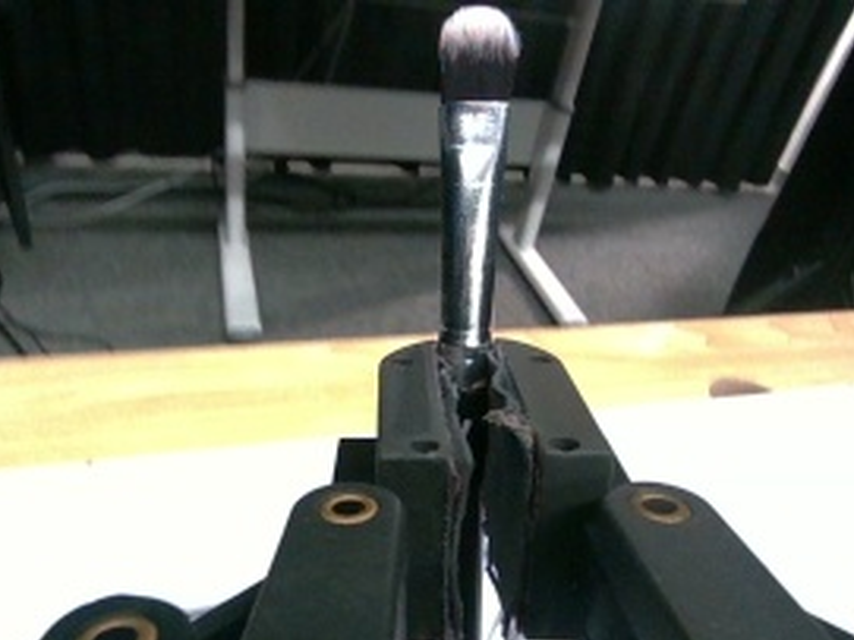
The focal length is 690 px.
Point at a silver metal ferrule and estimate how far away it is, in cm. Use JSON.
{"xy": [471, 118], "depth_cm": 9.3}
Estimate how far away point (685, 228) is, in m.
2.140
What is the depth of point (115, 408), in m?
0.319
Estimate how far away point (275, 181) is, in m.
1.994
